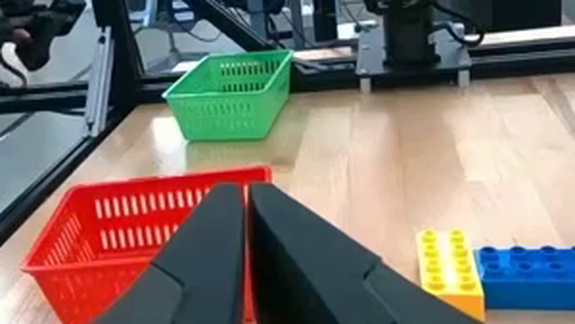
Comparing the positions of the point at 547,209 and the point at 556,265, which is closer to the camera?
the point at 556,265

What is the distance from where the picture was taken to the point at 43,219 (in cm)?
54.8

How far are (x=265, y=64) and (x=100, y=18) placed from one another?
221mm

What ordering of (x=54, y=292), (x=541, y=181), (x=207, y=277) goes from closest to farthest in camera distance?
(x=207, y=277)
(x=54, y=292)
(x=541, y=181)

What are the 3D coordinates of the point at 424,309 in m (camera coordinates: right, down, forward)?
(0.014, 0.015, 0.068)

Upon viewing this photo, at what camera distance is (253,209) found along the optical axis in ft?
0.31

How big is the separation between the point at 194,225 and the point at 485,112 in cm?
60.1

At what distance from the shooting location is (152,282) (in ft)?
0.23

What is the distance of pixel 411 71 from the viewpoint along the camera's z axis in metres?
0.73

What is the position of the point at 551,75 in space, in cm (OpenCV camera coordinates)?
(28.4, -9.7, 72.0)

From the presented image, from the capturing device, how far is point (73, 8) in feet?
2.07

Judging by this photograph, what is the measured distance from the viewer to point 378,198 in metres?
0.51

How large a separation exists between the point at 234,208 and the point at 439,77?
67.1cm

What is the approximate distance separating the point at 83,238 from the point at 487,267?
0.27m

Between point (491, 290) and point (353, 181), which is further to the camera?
point (353, 181)

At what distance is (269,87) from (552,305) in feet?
1.17

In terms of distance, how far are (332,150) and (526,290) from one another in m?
0.26

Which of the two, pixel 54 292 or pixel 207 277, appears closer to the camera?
pixel 207 277

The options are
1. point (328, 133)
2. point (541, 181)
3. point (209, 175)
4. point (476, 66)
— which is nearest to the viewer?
point (209, 175)

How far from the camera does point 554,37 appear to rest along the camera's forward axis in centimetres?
80.0

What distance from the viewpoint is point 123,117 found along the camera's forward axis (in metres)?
0.78

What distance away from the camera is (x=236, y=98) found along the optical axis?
628 mm

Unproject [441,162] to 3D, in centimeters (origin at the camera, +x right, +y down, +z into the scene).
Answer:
(13.0, -0.2, 56.2)
